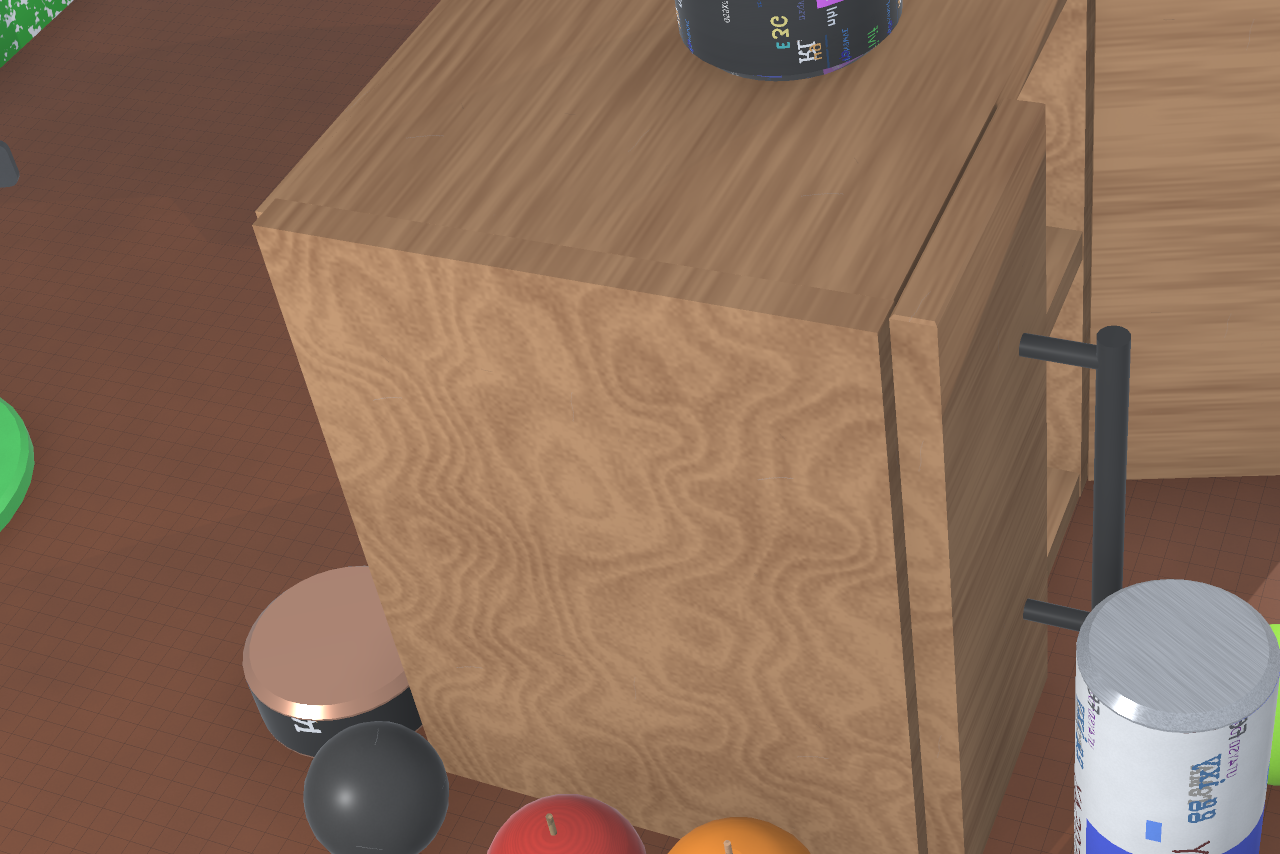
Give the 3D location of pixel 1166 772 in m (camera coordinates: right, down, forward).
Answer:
(0.174, 0.114, 0.657)

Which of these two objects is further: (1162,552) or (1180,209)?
(1162,552)

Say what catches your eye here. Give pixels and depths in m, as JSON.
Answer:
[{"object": "can", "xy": [1173, 721], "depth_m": 0.642}]

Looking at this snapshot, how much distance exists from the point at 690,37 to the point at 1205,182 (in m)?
0.236

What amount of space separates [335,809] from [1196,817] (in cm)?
31.5

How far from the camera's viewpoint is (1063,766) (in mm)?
780

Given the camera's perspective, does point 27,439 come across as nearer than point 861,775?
No

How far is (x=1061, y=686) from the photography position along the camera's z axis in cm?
80.9

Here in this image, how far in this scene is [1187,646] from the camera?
660mm

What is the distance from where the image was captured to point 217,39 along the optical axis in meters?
1.284

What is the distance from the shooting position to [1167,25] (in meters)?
0.725

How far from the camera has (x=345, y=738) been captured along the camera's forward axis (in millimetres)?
770

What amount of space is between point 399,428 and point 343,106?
0.574 metres

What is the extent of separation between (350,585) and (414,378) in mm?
229

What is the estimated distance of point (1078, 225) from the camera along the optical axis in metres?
0.783

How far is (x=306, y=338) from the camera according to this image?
2.167ft

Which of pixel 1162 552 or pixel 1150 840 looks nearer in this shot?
pixel 1150 840

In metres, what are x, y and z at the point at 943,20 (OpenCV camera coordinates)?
(0.101, -0.135, 0.663)
